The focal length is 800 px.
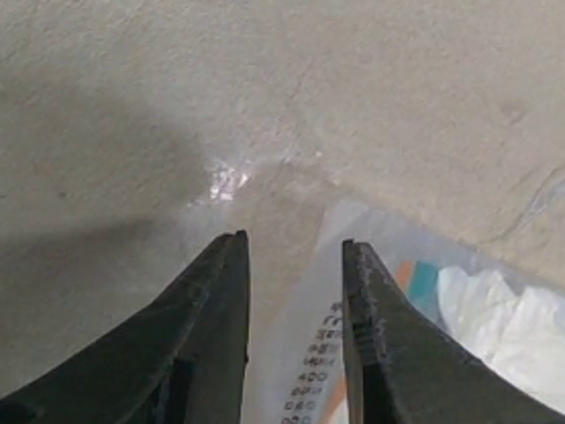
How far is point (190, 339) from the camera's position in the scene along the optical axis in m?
0.098

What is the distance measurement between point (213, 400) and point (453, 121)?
114 mm

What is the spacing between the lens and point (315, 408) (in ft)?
0.625

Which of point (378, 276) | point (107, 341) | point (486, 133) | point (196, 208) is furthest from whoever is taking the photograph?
point (486, 133)

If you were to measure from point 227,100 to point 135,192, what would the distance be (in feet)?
0.088

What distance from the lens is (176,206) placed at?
17.0 centimetres

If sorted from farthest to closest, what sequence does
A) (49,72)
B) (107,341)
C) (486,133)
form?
(486,133) → (49,72) → (107,341)

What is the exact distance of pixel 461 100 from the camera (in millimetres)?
200

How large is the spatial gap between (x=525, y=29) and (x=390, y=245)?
6.8 cm

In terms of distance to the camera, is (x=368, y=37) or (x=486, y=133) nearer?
(x=368, y=37)

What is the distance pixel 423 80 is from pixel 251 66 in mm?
47

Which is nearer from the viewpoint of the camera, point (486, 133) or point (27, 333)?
point (27, 333)

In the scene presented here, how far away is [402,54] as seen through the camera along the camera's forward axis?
0.615ft

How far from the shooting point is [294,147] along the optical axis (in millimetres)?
180

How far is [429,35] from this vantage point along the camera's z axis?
0.190 metres

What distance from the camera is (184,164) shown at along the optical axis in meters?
0.168

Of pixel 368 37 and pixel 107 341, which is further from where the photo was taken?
pixel 368 37

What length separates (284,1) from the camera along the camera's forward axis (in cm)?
16.8

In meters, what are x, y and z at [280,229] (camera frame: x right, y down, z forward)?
(0.000, 0.004, 0.184)

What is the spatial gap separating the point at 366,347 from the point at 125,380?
2.8 centimetres

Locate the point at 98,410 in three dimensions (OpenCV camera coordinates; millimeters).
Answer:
(-17, 18, 76)

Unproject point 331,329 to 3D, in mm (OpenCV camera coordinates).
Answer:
(11, 26, 184)

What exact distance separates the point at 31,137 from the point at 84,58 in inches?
0.70
